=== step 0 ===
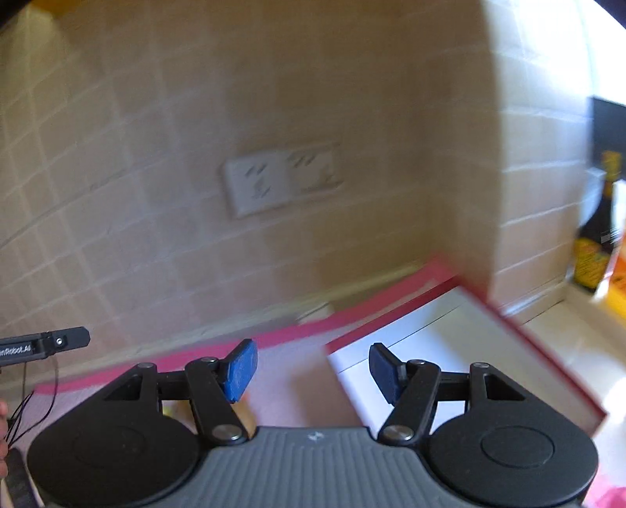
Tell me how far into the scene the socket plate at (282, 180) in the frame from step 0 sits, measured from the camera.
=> 41.6 cm
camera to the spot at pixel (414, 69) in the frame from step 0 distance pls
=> 35.2 cm
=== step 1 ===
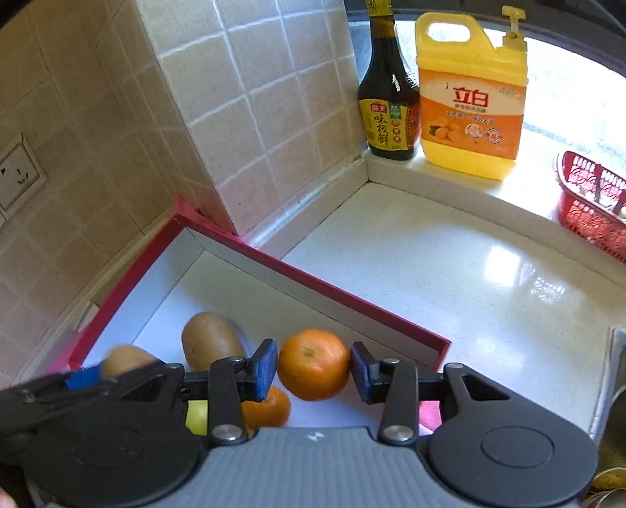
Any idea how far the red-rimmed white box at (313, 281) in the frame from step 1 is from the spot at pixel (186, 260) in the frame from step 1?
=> 19.8 cm
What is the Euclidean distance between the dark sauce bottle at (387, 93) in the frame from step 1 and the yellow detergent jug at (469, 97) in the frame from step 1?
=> 11.2 cm
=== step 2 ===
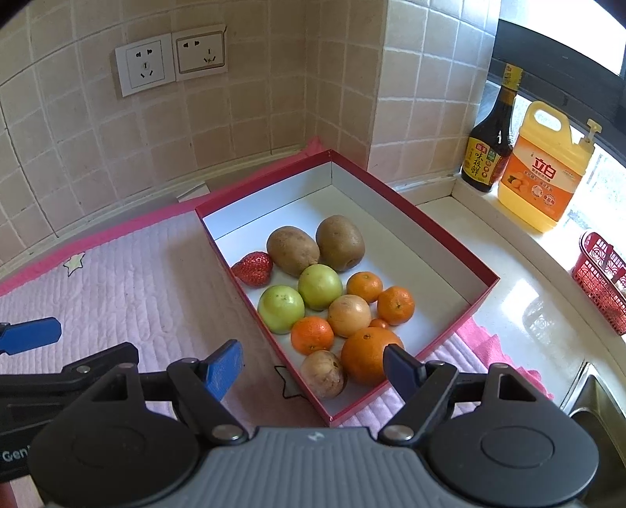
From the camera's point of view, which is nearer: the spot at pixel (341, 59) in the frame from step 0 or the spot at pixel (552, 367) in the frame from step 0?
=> the spot at pixel (552, 367) in the frame from step 0
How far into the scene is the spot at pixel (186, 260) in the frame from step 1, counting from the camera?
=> 32.8 cm
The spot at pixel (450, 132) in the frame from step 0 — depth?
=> 34.1 cm
